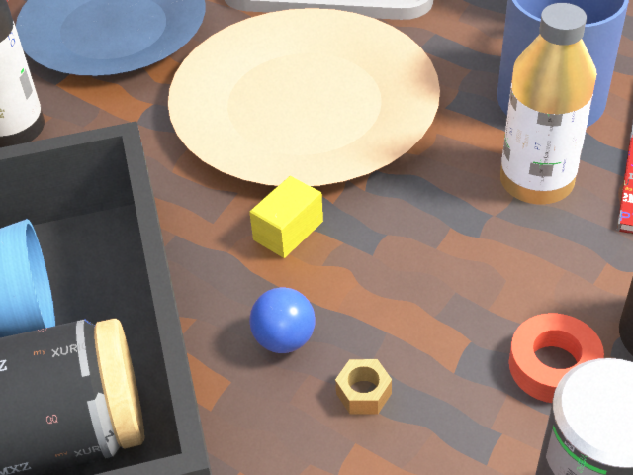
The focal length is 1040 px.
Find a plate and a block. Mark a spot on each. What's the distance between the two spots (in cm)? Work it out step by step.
Plate: pixel (304, 97), depth ≈ 89.0 cm
Block: pixel (287, 216), depth ≈ 75.7 cm
Gap in the image plane ≈ 10.5 cm
Depth gap = 89.0 - 75.7 = 13.3 cm
Total distance = sqrt(gap in the image plane^2 + depth gap^2) = sqrt(10.5^2 + 13.3^2) = 16.9 cm
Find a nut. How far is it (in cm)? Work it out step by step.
Location: (363, 373)
Edge pixels: (336, 386), (391, 386)
Size in pixels = 391 - 336 = 55 px
Actual size ≈ 3.5 cm
Distance = focal length * actual size / size in pixels = 1040 * 3.5 / 55 = 66.2 cm
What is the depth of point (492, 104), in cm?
88.0
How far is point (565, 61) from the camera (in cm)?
71.1
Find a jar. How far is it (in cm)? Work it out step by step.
Location: (66, 397)
Edge pixels: (48, 327), (75, 465)
Size in pixels = sqrt((75 - 48)^2 + (465 - 327)^2) = 141 px
Actual size ≈ 8.5 cm
Distance = focal length * actual size / size in pixels = 1040 * 8.5 / 141 = 62.7 cm
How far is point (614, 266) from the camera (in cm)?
75.6
